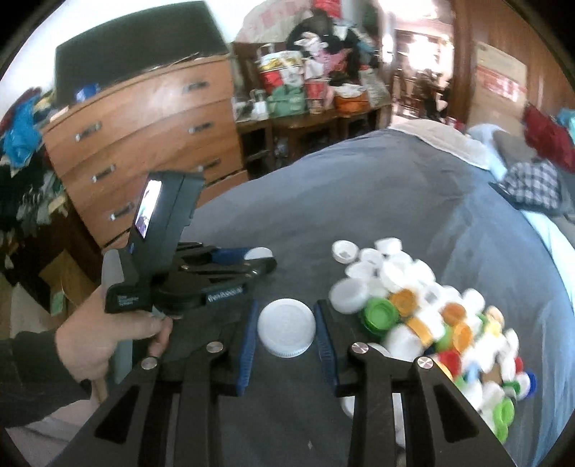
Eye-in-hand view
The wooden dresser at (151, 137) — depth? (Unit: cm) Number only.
64.4

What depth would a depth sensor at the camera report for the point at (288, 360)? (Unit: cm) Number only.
17.8

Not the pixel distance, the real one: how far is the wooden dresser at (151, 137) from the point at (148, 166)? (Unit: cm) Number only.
11.9

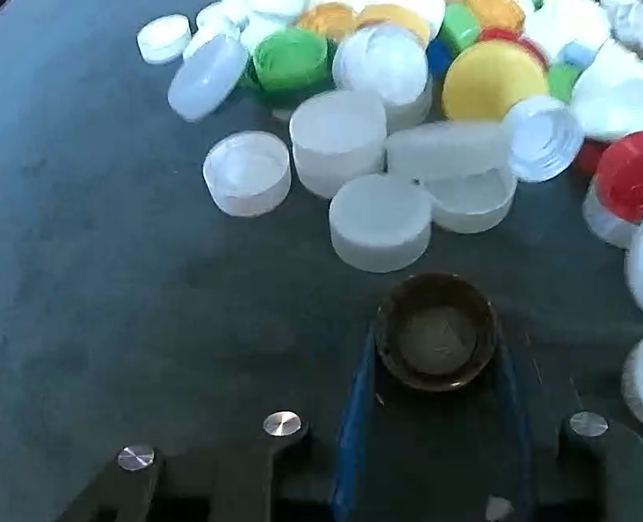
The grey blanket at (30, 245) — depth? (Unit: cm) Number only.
16.9

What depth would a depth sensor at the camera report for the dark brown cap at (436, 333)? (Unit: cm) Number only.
11.4

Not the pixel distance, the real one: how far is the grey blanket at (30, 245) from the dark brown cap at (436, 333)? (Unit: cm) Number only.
15.5

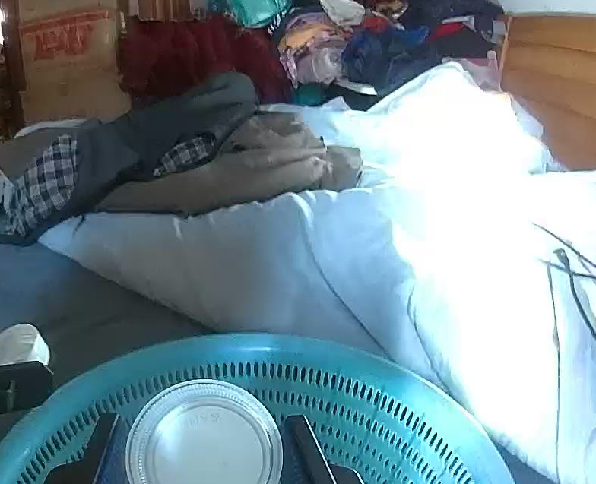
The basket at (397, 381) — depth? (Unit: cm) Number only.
35.9

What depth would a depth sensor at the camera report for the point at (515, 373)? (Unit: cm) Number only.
41.4

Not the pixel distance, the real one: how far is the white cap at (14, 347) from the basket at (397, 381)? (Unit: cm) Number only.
28.6

